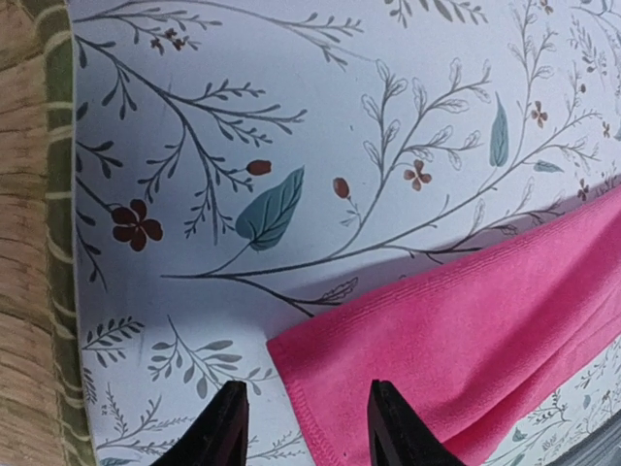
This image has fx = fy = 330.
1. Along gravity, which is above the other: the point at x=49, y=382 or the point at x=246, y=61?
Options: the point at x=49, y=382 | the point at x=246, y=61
the point at x=49, y=382
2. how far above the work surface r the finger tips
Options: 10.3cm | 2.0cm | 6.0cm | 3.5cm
3.5cm
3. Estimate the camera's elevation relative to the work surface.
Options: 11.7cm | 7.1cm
11.7cm
